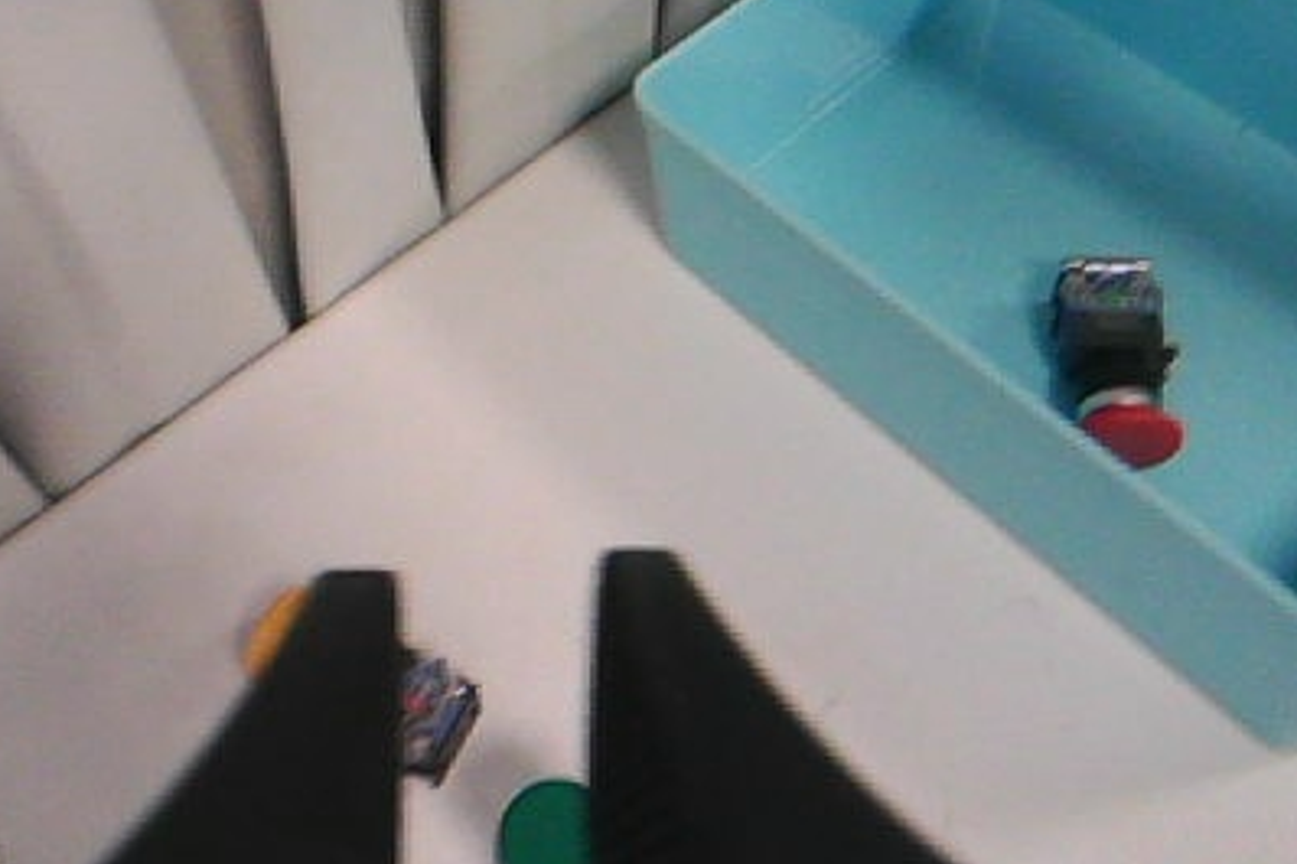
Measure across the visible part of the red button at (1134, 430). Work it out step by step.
Real span ≈ 3.3 cm
Edges: (1100, 409), (1175, 455)
Apparent span = sqrt((1175 - 1100)^2 + (455 - 409)^2) = 88 px
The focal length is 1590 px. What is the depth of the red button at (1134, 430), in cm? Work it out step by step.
Distance from the camera = focal length * real span / apparent span = 1590 * 3.3 / 88 = 59.6 cm
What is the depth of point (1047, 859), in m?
0.52
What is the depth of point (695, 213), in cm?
62.0
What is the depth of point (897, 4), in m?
0.69
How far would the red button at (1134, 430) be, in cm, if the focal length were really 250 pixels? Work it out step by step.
Distance from the camera = focal length * real span / apparent span = 250 * 3.3 / 88 = 9.4 cm
